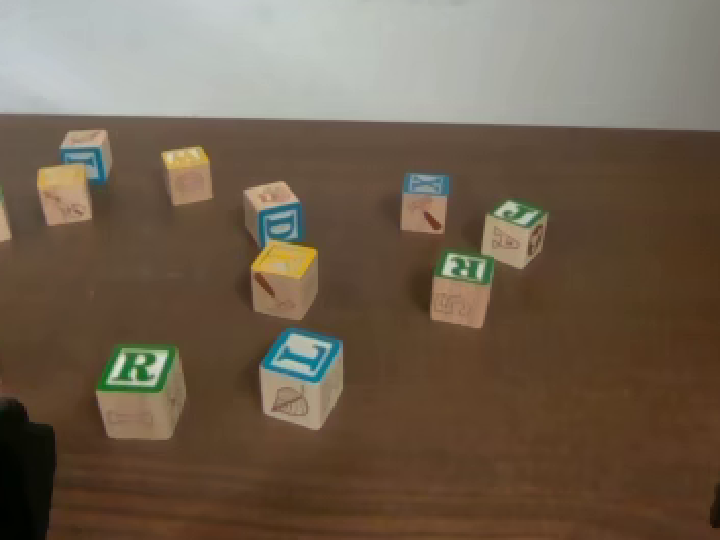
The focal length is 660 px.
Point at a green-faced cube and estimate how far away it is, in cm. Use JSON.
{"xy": [143, 386], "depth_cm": 29.3}
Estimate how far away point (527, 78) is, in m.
0.623
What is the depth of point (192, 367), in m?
0.352
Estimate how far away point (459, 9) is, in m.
0.591
